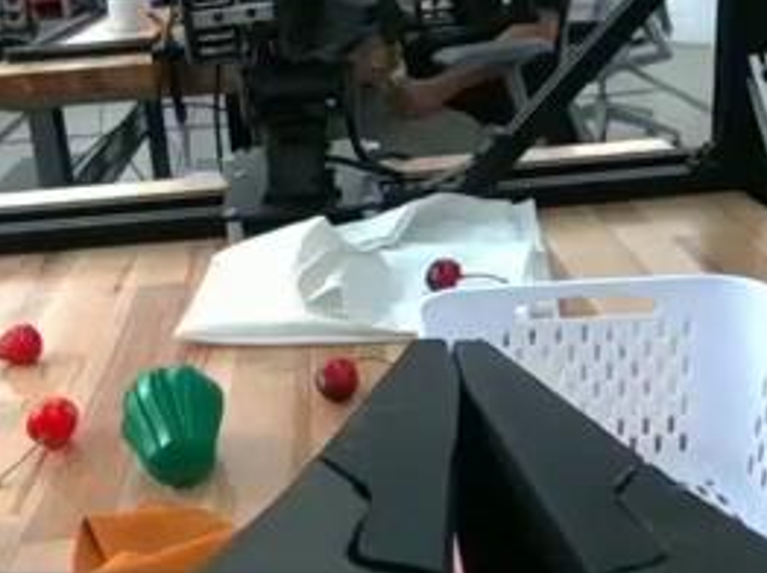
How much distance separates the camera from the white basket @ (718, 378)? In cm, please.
40.1cm
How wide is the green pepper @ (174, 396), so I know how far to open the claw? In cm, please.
4.4cm
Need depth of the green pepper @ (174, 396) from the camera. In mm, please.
437mm
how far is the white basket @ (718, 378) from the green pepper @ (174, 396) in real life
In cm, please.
24.1cm
